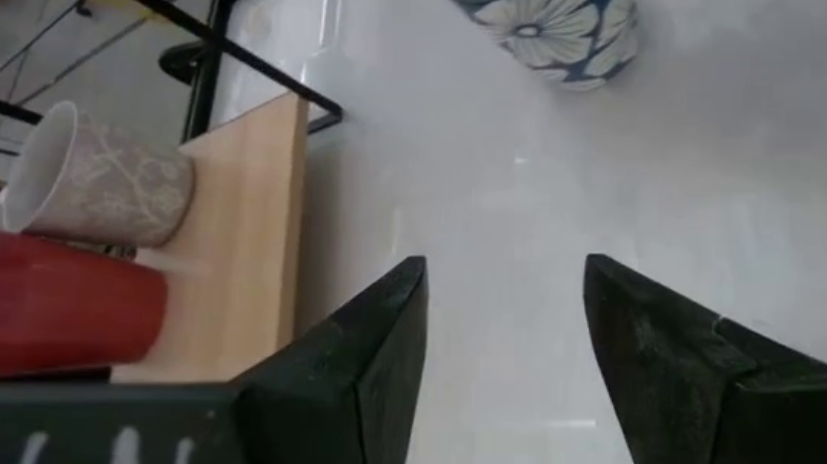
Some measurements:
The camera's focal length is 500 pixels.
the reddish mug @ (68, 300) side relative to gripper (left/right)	left
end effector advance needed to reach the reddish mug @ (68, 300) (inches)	7.2
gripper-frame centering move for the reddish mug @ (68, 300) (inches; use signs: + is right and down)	(-10.8, 4.7)
